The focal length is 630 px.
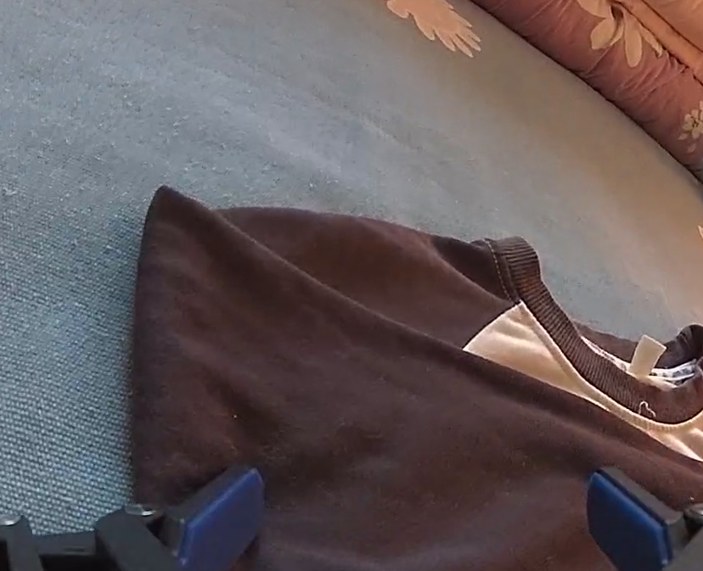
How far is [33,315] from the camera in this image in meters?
0.150

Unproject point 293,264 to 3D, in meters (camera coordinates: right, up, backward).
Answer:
(-0.019, 0.007, -0.207)

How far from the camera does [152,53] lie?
24.6cm

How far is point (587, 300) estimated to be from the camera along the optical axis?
1.067 feet

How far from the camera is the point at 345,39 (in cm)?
35.6

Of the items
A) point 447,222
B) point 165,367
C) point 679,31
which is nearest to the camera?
point 165,367

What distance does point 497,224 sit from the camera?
319 millimetres

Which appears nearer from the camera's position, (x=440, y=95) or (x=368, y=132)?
(x=368, y=132)

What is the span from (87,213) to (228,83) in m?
0.108

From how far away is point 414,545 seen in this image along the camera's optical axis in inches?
6.62

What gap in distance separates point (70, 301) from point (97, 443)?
0.041 m

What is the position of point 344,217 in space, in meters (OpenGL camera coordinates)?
(-0.003, 0.025, -0.231)

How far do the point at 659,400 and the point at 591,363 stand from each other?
0.174 feet

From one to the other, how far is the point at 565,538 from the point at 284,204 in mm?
157

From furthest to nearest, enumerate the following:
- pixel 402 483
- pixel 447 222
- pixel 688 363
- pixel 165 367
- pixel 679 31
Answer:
pixel 679 31 > pixel 688 363 > pixel 447 222 > pixel 402 483 > pixel 165 367

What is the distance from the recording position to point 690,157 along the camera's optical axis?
71.7 centimetres

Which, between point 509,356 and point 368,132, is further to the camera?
point 368,132

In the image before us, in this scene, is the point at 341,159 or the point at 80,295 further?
the point at 341,159

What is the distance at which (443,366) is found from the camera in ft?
0.735

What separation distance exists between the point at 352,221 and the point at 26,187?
116 millimetres

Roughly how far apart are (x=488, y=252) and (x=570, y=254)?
10.1cm

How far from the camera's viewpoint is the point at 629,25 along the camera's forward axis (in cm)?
65.0

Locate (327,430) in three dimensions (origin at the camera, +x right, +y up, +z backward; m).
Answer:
(-0.007, -0.041, -0.178)
